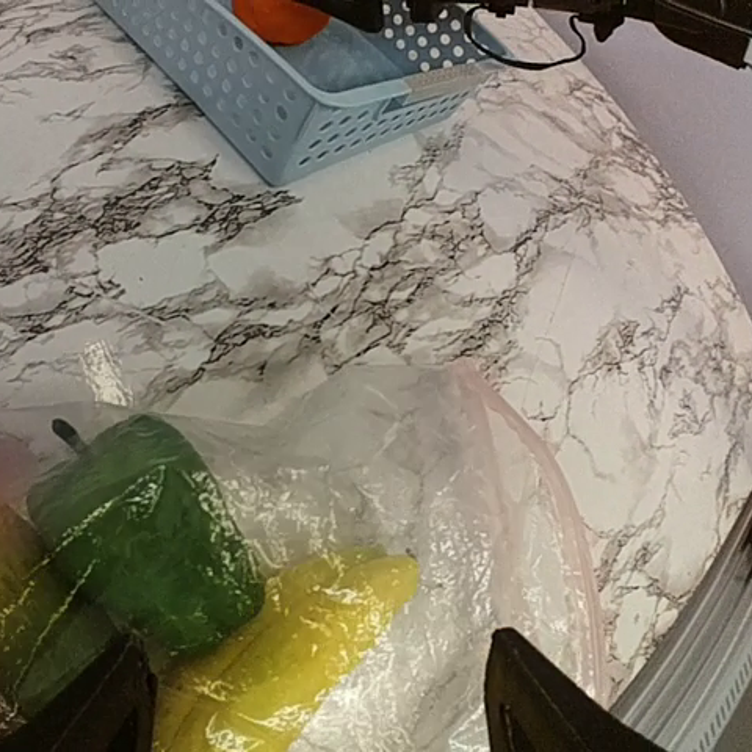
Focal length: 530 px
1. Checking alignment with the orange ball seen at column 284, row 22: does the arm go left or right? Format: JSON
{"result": "left"}
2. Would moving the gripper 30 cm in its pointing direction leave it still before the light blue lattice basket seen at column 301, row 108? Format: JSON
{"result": false}
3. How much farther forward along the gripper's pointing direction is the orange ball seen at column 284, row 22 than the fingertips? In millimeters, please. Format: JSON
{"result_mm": 318}
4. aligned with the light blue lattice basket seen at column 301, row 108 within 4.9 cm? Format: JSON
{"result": false}
